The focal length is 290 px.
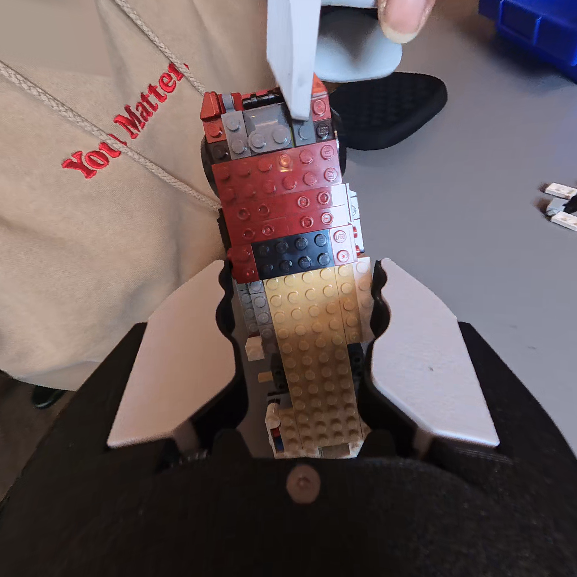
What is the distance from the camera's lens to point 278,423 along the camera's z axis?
0.14 metres

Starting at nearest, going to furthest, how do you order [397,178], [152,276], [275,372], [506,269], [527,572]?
[527,572] < [275,372] < [506,269] < [152,276] < [397,178]

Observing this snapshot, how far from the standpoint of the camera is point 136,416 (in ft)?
0.22

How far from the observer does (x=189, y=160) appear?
249mm

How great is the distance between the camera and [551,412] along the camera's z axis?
0.14m

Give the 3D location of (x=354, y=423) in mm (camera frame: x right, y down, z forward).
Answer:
(31, 62, 136)

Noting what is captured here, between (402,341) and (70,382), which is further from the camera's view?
(70,382)

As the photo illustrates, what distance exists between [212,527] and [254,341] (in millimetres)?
87

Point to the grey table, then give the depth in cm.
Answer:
(482,308), 18.1 cm

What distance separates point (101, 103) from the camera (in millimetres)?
200

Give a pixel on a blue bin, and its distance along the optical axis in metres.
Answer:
(572,0), 0.311 metres

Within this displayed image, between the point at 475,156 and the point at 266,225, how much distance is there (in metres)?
0.25

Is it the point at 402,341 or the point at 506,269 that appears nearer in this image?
the point at 402,341

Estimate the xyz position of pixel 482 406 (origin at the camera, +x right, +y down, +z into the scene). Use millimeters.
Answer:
(44, 26, 64)

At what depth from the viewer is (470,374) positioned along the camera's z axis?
0.234 feet

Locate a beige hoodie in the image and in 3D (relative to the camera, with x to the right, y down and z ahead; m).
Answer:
(51, 195), at (-0.155, -0.062, 0.199)

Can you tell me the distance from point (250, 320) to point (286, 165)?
0.219 feet

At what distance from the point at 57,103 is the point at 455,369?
0.832ft

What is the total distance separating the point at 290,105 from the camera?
9.4 cm

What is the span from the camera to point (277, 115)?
0.10m
